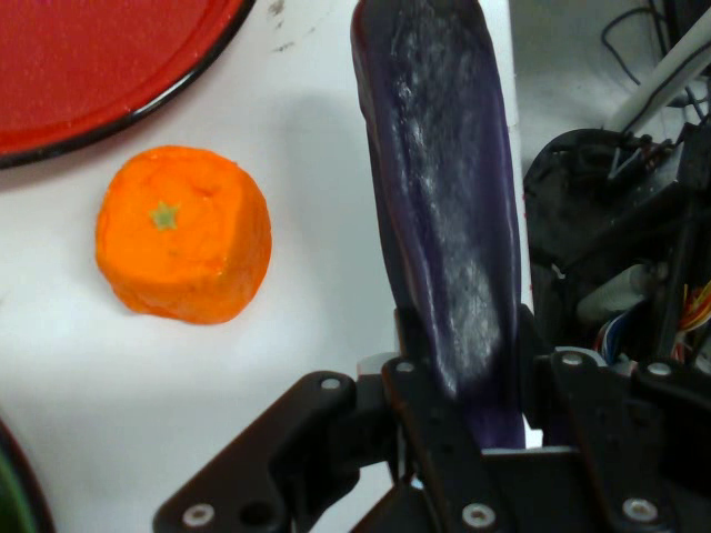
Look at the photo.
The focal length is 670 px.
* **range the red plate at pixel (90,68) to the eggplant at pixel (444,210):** 7.2 in
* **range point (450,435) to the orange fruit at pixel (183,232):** 5.4 in
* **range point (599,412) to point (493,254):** 2.6 in
